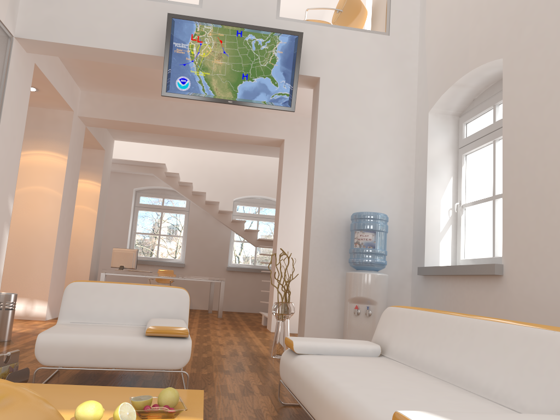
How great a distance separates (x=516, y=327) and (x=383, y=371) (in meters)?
0.68

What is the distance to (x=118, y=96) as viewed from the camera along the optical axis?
7398 mm

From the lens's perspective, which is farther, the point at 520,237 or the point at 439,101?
the point at 439,101

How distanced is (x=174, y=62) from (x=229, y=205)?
6621 millimetres

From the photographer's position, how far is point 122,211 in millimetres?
11018

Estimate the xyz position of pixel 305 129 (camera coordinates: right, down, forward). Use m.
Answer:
(0.42, -1.29, 7.78)

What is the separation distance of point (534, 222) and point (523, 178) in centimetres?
36

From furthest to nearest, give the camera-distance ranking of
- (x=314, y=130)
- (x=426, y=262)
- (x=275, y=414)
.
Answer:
(x=314, y=130), (x=426, y=262), (x=275, y=414)

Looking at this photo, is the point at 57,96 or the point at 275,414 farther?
the point at 57,96

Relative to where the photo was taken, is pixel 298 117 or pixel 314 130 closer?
pixel 314 130

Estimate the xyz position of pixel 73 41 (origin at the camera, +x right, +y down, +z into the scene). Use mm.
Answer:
(-2107, -1722, 4949)

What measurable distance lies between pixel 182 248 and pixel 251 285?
6.13 ft

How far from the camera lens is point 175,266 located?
1095 cm

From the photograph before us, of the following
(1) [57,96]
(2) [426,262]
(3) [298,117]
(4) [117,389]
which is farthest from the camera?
(3) [298,117]

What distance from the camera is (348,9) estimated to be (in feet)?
18.0

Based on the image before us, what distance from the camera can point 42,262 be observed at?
6731 mm

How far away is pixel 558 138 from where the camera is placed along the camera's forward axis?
3.11 meters

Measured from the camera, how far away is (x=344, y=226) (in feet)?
16.8

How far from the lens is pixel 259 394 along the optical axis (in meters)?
3.26

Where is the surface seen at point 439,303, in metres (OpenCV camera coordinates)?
(1.48, 0.87, 4.48)

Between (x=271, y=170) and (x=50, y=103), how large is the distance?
5771 mm

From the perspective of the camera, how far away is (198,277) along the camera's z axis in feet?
29.8

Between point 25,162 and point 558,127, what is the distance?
21.6 ft
